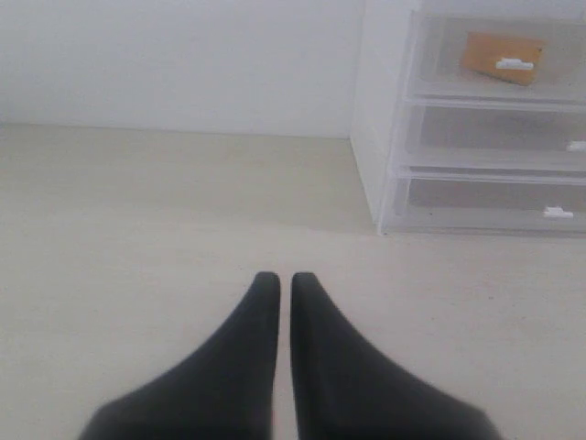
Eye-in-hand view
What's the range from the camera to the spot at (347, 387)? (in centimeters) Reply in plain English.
6.3 centimetres, roughly.
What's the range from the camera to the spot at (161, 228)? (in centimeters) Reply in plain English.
Close to 41.3 centimetres.
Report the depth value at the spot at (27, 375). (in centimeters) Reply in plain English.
The depth is 27.1 centimetres.
